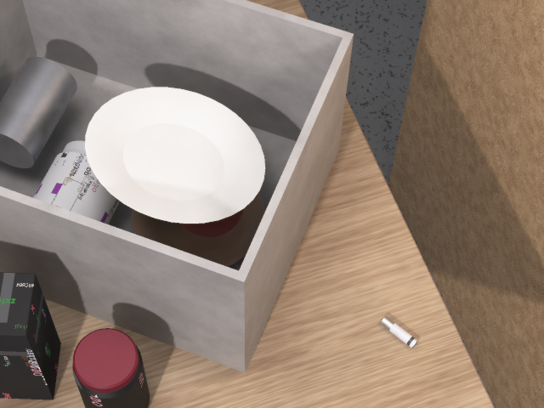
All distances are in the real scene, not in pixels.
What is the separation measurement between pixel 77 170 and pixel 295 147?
10.58 inches

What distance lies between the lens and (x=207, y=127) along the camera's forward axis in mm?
1219

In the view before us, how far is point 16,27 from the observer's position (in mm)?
1321

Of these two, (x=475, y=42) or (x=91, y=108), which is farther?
(x=475, y=42)

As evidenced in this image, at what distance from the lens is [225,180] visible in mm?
1180

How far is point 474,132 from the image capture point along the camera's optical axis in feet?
5.59

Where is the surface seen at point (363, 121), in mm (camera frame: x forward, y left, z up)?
(2277, -183, 164)

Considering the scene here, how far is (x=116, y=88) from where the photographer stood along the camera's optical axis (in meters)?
1.38

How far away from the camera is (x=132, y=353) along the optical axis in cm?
108.6

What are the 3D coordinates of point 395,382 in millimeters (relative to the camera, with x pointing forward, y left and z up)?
(1203, -131, -189)

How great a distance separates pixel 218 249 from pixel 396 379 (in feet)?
0.80

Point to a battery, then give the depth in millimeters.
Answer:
(399,331), 1221 millimeters

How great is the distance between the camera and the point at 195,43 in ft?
4.12

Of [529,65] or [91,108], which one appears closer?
[91,108]

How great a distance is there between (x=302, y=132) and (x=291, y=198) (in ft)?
0.22

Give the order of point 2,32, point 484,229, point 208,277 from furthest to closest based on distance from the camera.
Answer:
1. point 484,229
2. point 2,32
3. point 208,277

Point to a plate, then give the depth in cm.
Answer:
[175,155], 118.7 cm

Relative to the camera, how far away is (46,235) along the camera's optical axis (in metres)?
1.09

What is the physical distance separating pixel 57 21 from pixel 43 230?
1.105ft
